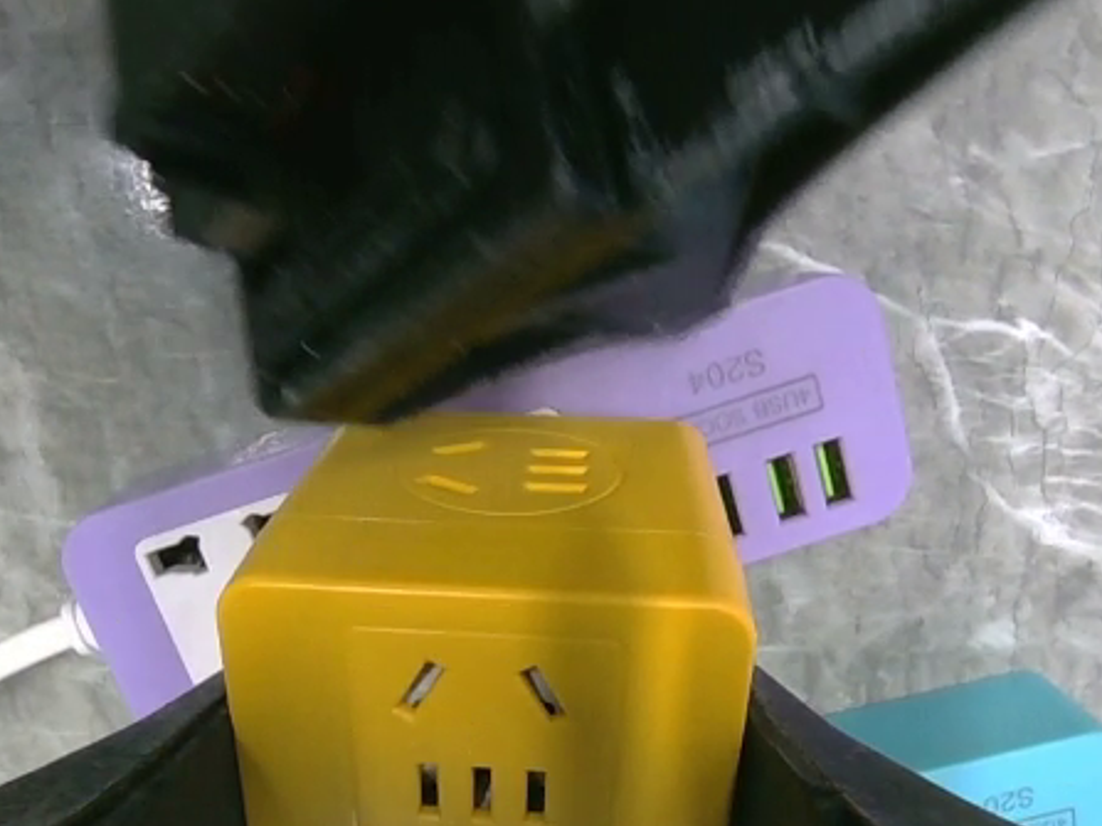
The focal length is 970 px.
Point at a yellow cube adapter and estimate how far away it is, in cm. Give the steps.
Pixel: (491, 632)
Endpoints: (228, 679), (742, 710)
Span in the image = √((742 − 228)² + (710 − 679)²) = 515 px
Actual span ≈ 5.7 cm
Distance = focal length × actual span ÷ span in the image = 970 × 5.7 ÷ 515 = 10.7 cm
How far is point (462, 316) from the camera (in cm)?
9.6
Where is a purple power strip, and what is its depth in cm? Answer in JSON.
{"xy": [787, 378], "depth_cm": 17.9}
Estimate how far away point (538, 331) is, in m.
0.129
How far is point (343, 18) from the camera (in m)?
0.085
